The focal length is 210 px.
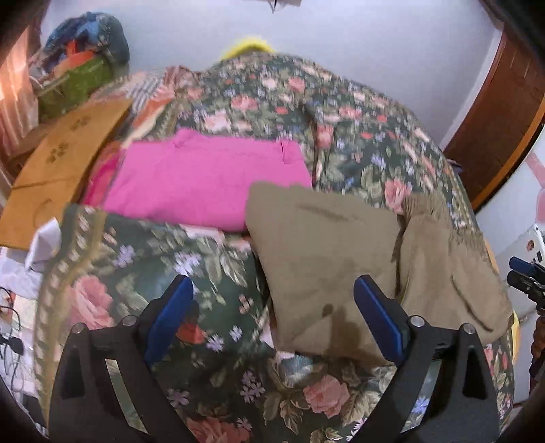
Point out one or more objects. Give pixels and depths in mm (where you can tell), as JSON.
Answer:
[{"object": "brown cardboard box", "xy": [65, 170]}, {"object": "floral bedspread", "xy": [358, 143], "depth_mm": 297}, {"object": "folded pink garment", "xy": [204, 181], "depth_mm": 223}]

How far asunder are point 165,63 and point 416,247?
5.265 ft

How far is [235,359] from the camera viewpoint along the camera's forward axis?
0.443 ft

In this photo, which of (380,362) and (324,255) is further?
(324,255)

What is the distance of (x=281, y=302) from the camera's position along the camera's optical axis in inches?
5.44

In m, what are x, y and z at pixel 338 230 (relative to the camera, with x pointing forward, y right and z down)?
(0.182, 0.058, 0.009)

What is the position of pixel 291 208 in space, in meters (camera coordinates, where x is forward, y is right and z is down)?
(0.185, 0.016, -0.010)

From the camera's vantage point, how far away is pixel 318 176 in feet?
0.86

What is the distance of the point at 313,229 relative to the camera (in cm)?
17.7

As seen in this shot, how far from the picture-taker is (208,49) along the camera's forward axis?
3.177 feet

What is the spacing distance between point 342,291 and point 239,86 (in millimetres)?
478

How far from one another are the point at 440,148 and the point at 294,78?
2310mm

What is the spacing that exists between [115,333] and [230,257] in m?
0.12

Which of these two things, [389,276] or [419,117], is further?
[419,117]

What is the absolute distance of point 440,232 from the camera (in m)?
0.15

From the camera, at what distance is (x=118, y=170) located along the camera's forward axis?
243mm

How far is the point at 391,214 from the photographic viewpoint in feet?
0.73

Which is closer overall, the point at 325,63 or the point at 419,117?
the point at 325,63
